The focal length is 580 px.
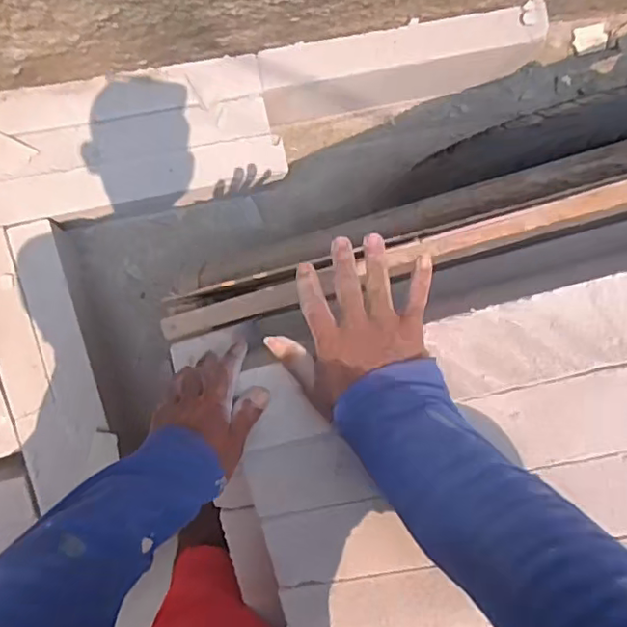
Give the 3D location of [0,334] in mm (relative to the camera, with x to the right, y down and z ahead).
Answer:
(-531, 35, 966)

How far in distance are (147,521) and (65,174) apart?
2.505 ft

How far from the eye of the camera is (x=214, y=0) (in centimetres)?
81.9

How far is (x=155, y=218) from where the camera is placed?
3.910 ft

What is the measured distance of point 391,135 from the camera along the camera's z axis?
132.6 centimetres

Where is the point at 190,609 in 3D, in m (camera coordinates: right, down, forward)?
(-0.146, 0.351, 0.679)

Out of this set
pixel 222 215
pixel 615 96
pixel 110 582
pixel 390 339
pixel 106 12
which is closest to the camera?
pixel 110 582

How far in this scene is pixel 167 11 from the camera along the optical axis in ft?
2.69

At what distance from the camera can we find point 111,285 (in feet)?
3.90

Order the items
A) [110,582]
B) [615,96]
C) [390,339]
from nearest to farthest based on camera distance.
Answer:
1. [110,582]
2. [390,339]
3. [615,96]

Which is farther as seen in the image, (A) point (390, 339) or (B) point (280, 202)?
(B) point (280, 202)

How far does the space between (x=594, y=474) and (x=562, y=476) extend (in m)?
0.03

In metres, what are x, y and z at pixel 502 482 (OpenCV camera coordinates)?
(0.130, 0.117, 0.407)

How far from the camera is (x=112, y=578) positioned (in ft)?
1.25

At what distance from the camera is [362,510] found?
0.56 meters

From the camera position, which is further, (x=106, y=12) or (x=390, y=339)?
(x=106, y=12)

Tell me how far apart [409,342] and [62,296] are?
73.1 centimetres

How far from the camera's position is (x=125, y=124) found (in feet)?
3.29

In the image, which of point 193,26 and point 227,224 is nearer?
point 193,26

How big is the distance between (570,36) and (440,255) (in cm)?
98.1

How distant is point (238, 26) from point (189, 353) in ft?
1.91

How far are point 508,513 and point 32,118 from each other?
0.96 m

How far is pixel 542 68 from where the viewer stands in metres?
1.34
